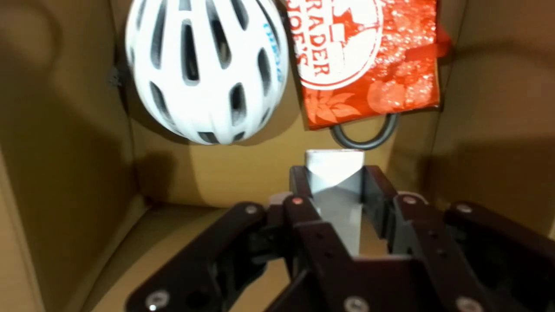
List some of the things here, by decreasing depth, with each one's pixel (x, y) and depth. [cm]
- black ring: [391, 121], 53.4 cm
- cardboard box: [95, 196], 46.7 cm
- red Trader Joe's bag: [356, 59], 45.3 cm
- white bicycle helmet: [209, 72], 36.6 cm

